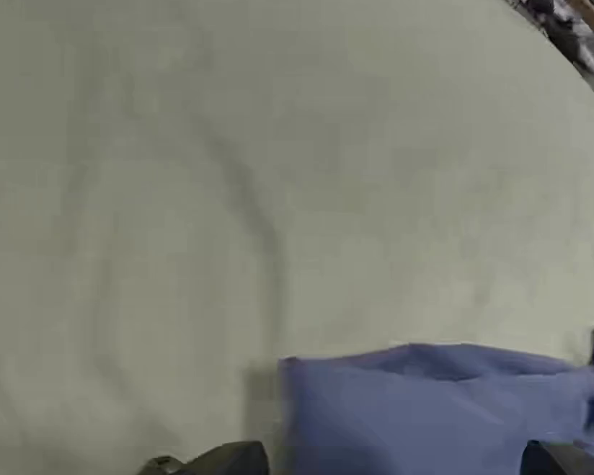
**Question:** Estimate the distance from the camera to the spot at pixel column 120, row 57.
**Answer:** Roughly 19.7 cm from the viewpoint.

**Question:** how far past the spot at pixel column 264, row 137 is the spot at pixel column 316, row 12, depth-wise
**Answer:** Depth difference is 9.4 cm.

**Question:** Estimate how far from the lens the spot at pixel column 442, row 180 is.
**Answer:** It's roughly 28.2 cm from the lens.

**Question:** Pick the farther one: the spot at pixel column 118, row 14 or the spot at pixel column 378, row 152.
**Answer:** The spot at pixel column 378, row 152, I'd say.

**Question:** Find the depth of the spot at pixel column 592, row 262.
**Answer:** The spot at pixel column 592, row 262 sits about 36.4 cm away.

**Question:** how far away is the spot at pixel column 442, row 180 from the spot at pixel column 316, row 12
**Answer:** ~17.6 cm

